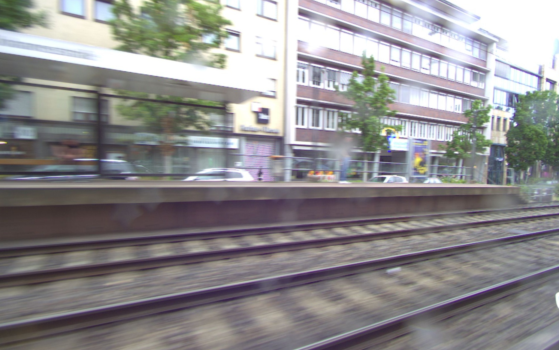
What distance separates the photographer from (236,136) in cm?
2090

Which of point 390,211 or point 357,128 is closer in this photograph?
point 390,211

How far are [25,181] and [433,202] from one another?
44.9 feet

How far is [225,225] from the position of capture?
7.75 m

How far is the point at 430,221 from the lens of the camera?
8.21m

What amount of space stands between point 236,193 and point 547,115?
48602 mm

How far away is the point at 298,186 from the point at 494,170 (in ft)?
134

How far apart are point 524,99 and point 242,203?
3989 cm

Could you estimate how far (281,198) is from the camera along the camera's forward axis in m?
9.12

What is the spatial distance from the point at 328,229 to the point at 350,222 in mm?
971

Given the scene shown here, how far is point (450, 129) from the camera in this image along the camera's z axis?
108ft

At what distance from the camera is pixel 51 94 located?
15.7 m

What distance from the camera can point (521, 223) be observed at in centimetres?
929

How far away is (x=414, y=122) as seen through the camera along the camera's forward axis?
2996 cm

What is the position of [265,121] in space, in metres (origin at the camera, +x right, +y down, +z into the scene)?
(-1.00, -3.82, 21.91)

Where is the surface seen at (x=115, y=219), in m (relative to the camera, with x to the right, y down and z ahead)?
(-3.82, 0.99, 6.94)

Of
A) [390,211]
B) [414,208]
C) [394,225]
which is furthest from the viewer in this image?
[414,208]

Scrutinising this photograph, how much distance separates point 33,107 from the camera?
15.4 metres

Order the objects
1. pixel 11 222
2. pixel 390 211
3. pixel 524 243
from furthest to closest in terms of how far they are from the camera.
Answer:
pixel 390 211
pixel 524 243
pixel 11 222

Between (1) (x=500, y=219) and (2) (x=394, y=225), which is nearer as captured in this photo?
(2) (x=394, y=225)

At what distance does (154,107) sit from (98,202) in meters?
9.94

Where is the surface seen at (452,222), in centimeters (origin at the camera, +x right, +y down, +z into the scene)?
(505, 132, 855)
